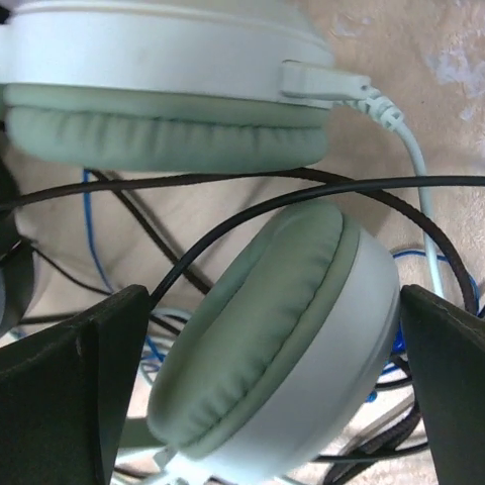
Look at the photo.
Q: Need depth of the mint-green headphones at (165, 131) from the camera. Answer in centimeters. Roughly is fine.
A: 10
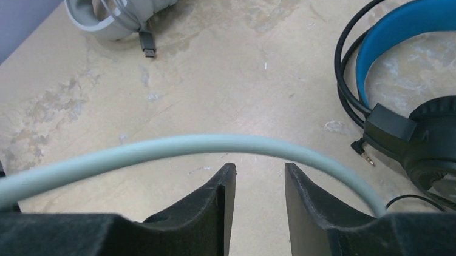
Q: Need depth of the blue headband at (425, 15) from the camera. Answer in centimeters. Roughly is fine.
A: 25
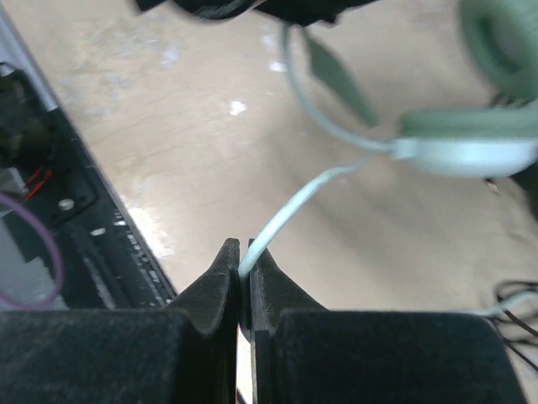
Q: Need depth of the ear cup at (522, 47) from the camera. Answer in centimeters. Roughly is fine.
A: 25
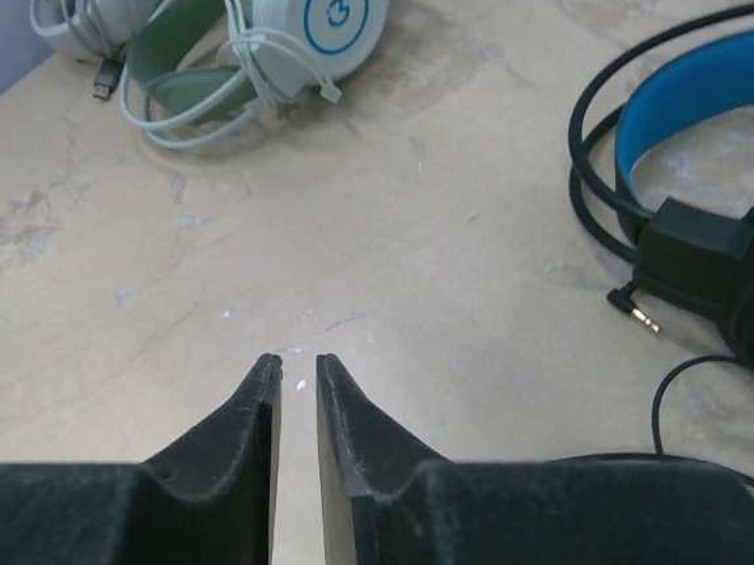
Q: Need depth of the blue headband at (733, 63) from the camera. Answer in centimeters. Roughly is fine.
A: 28
